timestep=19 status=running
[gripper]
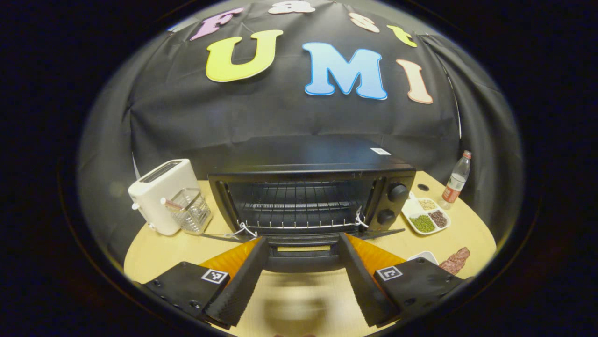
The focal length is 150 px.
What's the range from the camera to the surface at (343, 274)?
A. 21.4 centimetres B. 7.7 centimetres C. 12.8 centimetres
A. 21.4 centimetres
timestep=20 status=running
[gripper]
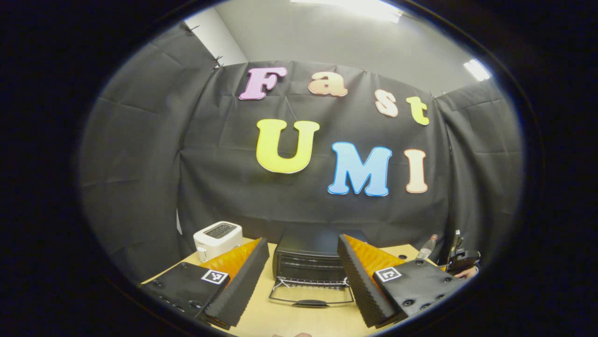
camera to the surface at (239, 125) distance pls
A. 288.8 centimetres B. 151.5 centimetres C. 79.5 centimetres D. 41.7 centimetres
C. 79.5 centimetres
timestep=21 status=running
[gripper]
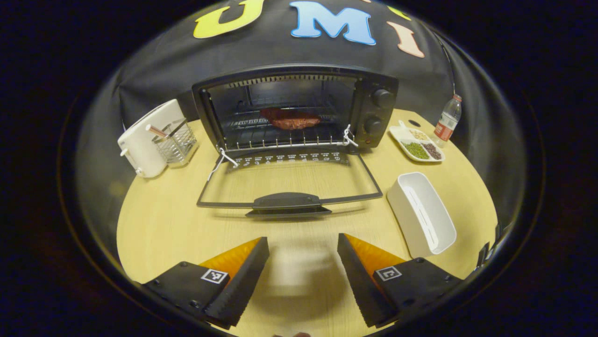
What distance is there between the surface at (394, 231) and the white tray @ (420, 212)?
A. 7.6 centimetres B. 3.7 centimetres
A. 7.6 centimetres
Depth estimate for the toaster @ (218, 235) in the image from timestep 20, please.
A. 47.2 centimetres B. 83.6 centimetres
A. 47.2 centimetres
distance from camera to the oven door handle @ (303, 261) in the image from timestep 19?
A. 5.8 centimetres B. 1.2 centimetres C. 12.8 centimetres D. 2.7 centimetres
C. 12.8 centimetres
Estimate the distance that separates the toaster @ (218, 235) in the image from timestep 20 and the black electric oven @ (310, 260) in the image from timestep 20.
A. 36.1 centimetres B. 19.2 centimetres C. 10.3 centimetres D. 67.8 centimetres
A. 36.1 centimetres
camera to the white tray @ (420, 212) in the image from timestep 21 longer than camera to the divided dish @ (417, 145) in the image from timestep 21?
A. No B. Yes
A. No
